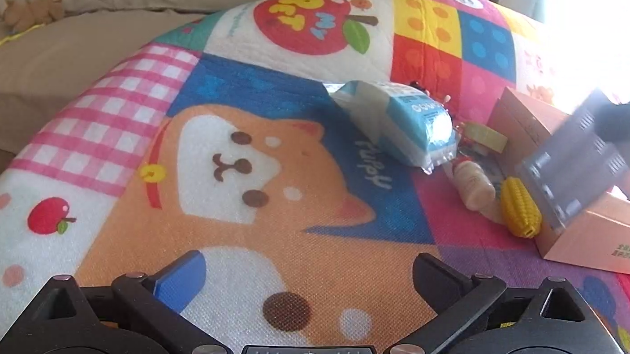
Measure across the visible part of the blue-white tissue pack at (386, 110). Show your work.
True size ≈ 11.3 cm
Edge pixels: (345, 82), (454, 156)
Size in pixels = sqrt((454 - 345)^2 + (156 - 82)^2) = 132 px
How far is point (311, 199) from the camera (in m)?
0.217
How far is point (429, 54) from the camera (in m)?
0.374
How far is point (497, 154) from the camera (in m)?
0.314
